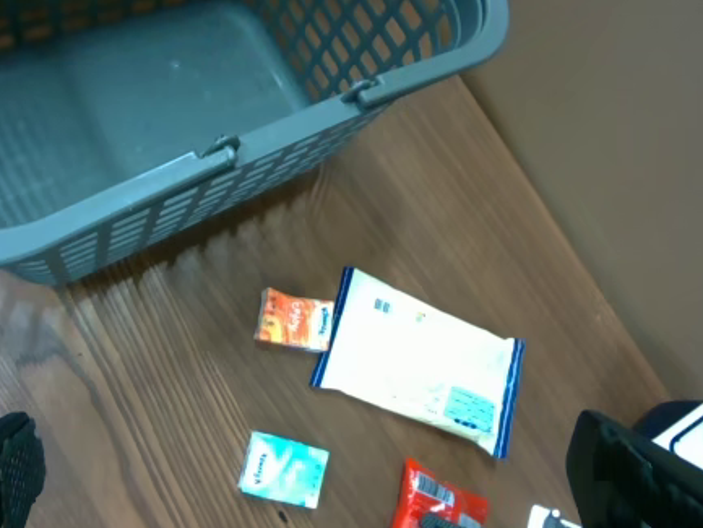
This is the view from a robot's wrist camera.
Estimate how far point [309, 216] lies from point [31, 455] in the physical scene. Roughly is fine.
52 cm

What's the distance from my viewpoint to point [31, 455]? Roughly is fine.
9 cm

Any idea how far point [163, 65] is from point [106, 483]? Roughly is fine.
42 cm

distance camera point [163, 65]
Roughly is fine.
54 cm

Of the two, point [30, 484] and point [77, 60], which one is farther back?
Point [77, 60]

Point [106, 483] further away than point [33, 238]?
Yep

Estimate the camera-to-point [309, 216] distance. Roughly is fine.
60 cm

